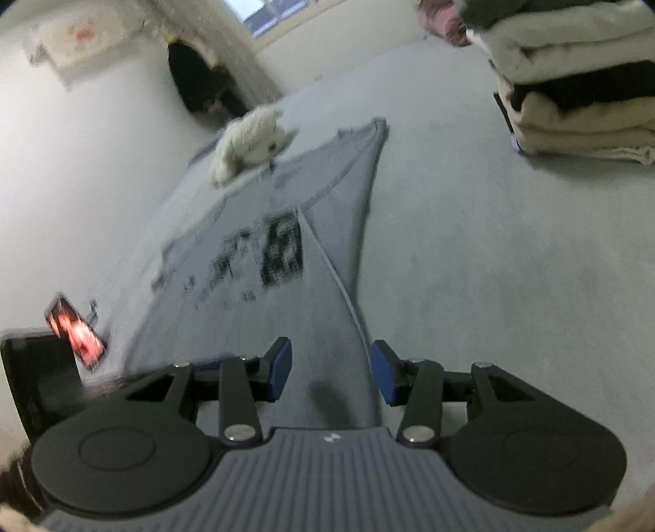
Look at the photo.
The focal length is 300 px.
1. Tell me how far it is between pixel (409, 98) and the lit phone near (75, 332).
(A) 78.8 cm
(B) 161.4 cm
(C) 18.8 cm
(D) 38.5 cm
(A)
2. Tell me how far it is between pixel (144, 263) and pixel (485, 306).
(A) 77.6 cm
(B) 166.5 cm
(A)
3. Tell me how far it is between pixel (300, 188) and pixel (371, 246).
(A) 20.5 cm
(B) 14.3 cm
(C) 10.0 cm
(A)
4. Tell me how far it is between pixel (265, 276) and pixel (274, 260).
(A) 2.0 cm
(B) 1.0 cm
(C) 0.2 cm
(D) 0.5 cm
(A)
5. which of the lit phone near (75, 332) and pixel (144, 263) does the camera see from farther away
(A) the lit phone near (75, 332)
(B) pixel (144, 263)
(B)
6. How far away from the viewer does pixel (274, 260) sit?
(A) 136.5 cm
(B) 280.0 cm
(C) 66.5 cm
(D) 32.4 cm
(D)
